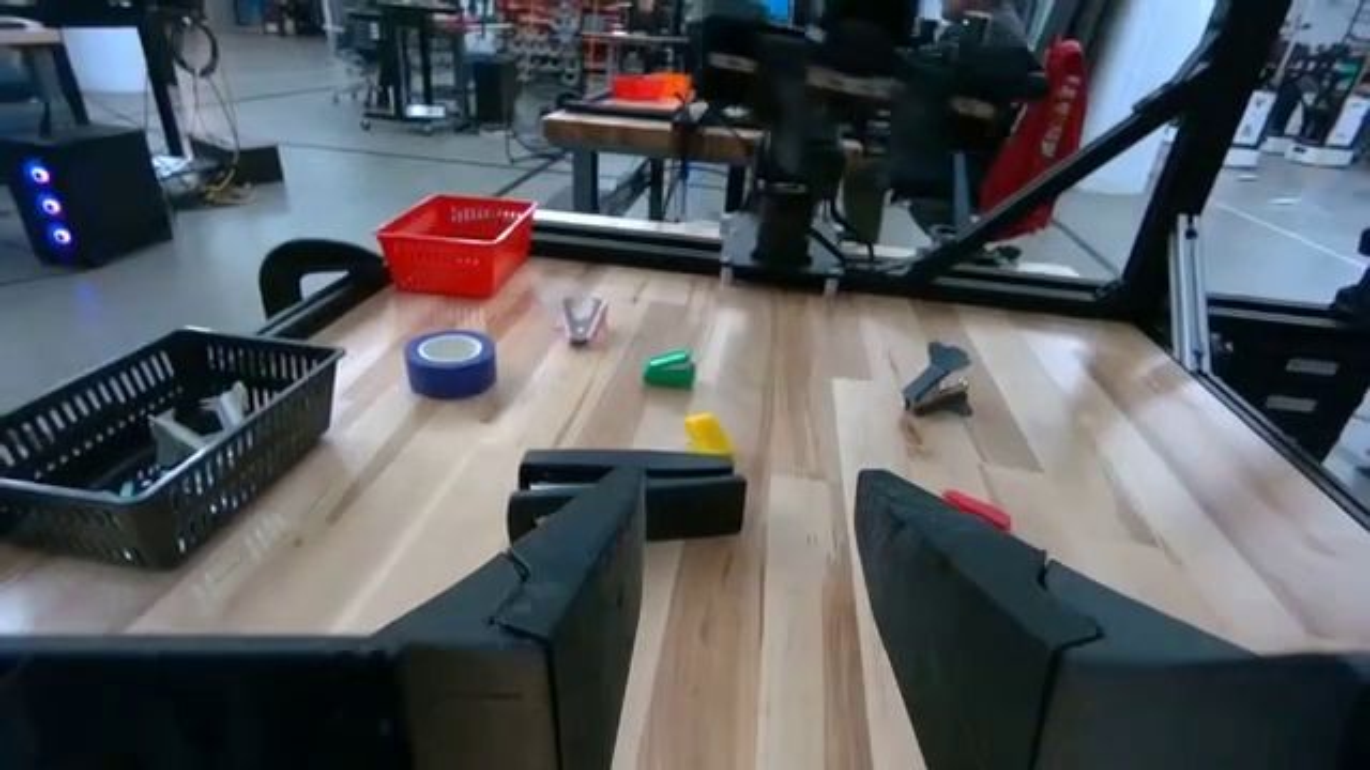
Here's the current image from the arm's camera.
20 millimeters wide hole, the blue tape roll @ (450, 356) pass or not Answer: no
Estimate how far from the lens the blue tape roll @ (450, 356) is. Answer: 483 millimeters
